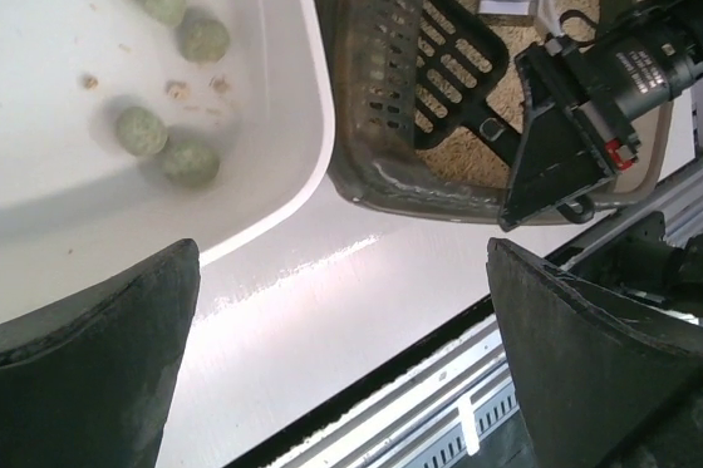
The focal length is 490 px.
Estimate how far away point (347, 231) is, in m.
0.402
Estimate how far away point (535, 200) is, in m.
0.333
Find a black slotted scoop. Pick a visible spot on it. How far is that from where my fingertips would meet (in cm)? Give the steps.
Where the fingertips would meet: at (341, 250), depth ≈ 14.9 cm
Black slotted scoop: at (463, 57), depth ≈ 35.2 cm
Forward = object depth - fingertip depth = 35.2 - 14.9 = 20.3 cm
Right of the fingertips ≈ 8.5 cm
Down from the fingertips ≈ -11.4 cm
Total distance = √(forward² + right² + down²) = √(20.3² + 8.5² + (-11.4)²) = 24.8 cm
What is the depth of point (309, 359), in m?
0.394
